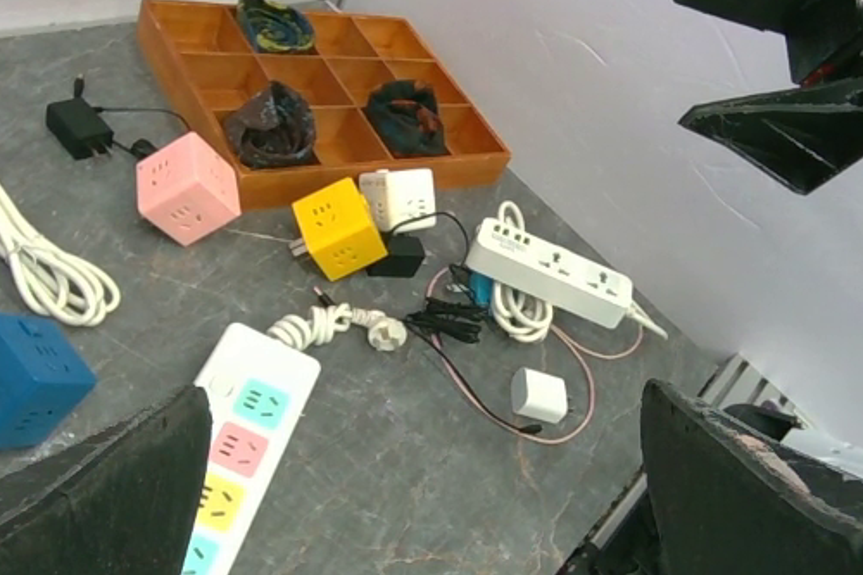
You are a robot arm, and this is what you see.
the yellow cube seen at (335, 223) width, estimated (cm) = 6.1
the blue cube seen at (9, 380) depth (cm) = 43.1
